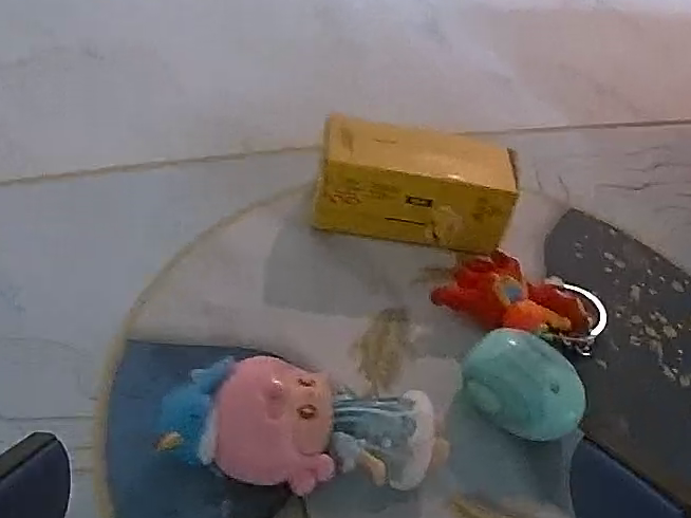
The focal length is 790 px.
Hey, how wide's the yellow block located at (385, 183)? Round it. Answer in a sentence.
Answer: The span of the yellow block located at (385, 183) from edge to edge is 4 centimetres.
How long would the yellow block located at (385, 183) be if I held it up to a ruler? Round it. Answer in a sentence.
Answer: End to end, the yellow block located at (385, 183) spans about 7 centimetres.
